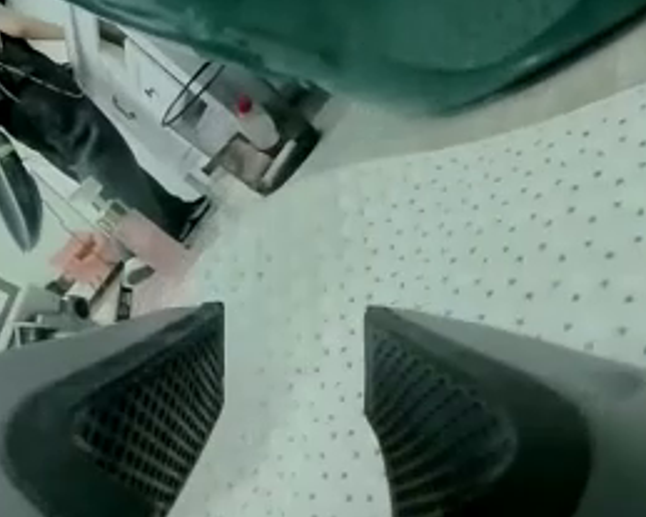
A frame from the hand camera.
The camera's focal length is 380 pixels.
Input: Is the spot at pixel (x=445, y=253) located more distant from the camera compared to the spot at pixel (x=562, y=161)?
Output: yes
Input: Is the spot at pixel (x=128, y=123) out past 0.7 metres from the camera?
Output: yes
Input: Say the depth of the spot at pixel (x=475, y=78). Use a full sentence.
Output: Looking through the camera, the spot at pixel (x=475, y=78) is about 0.277 metres away.
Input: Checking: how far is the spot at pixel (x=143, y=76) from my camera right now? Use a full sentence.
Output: In this image, the depth of the spot at pixel (x=143, y=76) is roughly 0.884 metres.
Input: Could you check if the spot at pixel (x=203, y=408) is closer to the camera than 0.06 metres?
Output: no
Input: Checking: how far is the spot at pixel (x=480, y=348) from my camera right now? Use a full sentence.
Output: Looking through the camera, the spot at pixel (x=480, y=348) is about 0.086 metres away.
